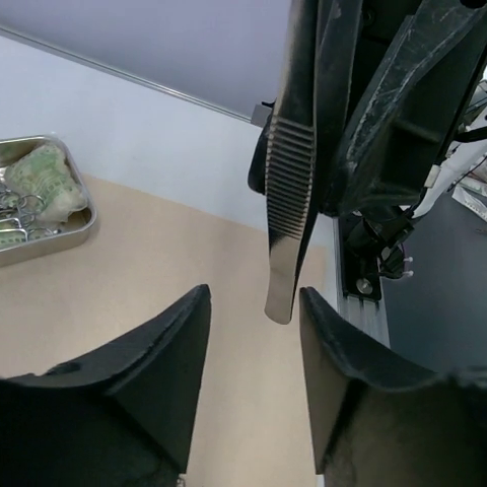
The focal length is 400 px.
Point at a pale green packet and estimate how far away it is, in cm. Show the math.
Pixel: (42, 175)
Edges: (27, 155), (67, 219)
Apparent span = √((67 − 27)² + (219 − 155)²) = 75 px
Real span ≈ 10.1 cm
Distance = focal length × real span ÷ apparent span = 400 × 10.1 ÷ 75 = 53.9 cm
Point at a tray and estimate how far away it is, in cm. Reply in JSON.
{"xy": [3, 152], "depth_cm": 51.7}
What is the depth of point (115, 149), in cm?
62.5
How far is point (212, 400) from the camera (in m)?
0.471
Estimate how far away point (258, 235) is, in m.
0.633
